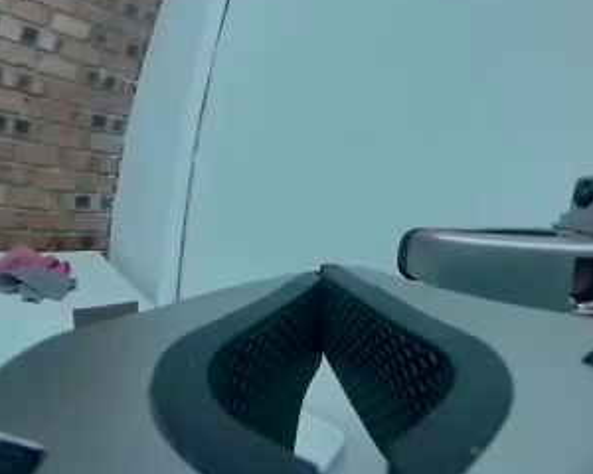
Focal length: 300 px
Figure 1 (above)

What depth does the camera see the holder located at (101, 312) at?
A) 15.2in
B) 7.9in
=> A
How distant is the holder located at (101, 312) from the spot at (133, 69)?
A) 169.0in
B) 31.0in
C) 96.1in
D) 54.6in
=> B
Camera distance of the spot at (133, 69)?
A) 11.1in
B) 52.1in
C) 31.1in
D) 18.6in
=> C
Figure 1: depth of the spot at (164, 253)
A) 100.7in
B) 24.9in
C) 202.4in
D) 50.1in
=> B
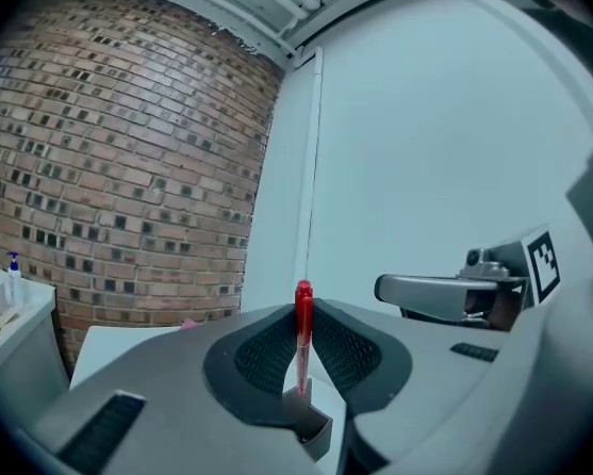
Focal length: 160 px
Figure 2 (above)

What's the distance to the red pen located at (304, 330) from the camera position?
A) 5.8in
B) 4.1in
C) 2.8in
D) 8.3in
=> B
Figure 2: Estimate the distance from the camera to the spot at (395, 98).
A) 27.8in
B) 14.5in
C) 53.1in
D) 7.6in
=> B
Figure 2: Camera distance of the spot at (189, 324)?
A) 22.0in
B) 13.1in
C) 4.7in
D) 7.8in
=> A
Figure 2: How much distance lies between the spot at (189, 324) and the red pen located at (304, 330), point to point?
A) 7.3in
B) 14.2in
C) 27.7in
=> C
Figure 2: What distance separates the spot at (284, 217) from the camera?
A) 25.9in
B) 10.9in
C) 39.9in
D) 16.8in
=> A
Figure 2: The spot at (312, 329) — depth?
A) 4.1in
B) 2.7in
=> A
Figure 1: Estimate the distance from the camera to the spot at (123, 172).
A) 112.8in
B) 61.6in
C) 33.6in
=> C
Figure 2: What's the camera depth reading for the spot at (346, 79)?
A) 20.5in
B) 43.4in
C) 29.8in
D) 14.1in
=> A
